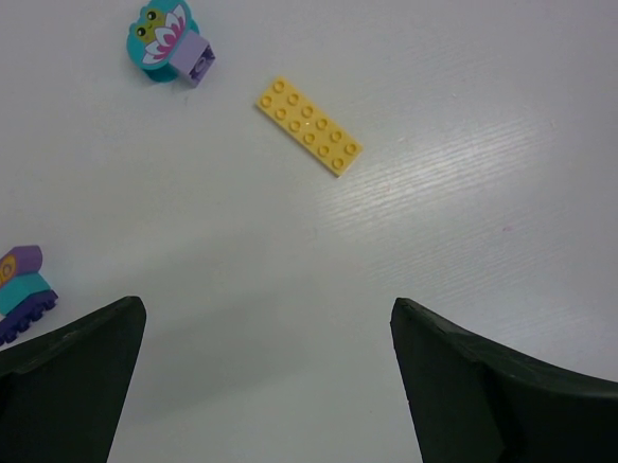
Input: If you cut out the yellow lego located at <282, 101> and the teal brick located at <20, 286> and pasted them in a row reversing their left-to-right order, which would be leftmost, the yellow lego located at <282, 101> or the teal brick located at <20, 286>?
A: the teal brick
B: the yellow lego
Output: B
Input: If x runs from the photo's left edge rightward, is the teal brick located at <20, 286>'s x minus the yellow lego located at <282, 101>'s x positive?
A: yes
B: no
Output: B
